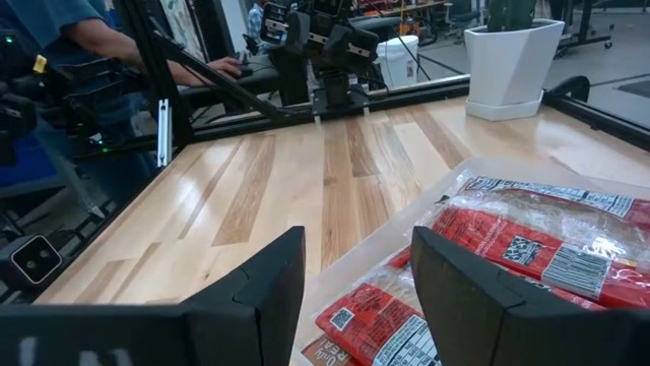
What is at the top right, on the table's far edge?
A white pot with a green plant

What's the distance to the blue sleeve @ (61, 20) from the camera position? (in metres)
Approx. 0.713 m.

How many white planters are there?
One

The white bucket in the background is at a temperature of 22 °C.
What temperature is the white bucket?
The white bucket is at 22 °C.

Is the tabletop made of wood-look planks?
Yes, the tabletop has a wood plank look.

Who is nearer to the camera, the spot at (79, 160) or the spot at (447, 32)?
The spot at (79, 160).

